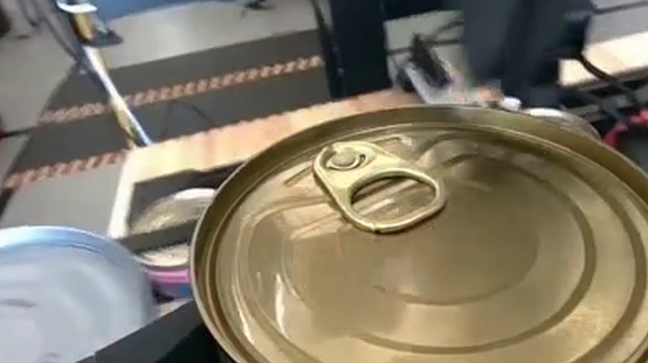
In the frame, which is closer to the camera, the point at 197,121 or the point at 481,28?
the point at 481,28

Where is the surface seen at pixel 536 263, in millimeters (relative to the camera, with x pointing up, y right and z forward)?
(-14, 36, 87)

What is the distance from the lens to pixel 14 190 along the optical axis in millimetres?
2314

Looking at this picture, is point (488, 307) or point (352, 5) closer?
point (488, 307)

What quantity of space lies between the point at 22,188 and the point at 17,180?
80 millimetres

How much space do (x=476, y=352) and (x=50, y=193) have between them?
242.2 centimetres

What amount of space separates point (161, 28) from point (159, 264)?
340.6 centimetres

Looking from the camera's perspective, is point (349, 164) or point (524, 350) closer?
point (524, 350)

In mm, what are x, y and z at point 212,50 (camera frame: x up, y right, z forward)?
(719, -601, 3101)

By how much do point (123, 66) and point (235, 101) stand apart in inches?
37.02

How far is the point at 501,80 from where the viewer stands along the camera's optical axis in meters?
0.10

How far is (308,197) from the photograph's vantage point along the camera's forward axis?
4.17 inches

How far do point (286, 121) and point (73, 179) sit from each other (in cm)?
195.0

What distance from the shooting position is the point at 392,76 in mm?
820

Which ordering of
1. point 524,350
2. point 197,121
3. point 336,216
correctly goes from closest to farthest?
point 524,350 → point 336,216 → point 197,121

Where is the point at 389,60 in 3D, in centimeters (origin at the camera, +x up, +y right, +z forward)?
(18.1, 10.0, 80.7)

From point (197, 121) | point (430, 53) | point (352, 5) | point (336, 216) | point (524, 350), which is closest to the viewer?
point (524, 350)

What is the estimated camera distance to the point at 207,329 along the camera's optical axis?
8.9 centimetres

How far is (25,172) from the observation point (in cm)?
241.0

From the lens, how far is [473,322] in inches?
3.14

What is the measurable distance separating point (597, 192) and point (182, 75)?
116.49 inches

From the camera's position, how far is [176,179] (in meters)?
0.53

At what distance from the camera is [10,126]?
2805 mm
